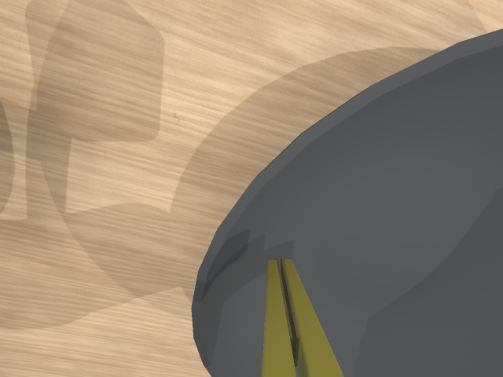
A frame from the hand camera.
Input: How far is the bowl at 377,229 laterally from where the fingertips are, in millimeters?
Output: Right: 56 millimeters.
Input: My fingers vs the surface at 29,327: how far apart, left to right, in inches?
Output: Left: 6.5 inches.
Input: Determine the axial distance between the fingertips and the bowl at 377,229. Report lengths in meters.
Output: Approx. 0.029 meters.
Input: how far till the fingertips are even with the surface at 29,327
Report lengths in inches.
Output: Approx. 1.4 inches.
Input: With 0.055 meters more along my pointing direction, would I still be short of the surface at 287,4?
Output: Nope.
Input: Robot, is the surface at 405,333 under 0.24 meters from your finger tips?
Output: Yep.
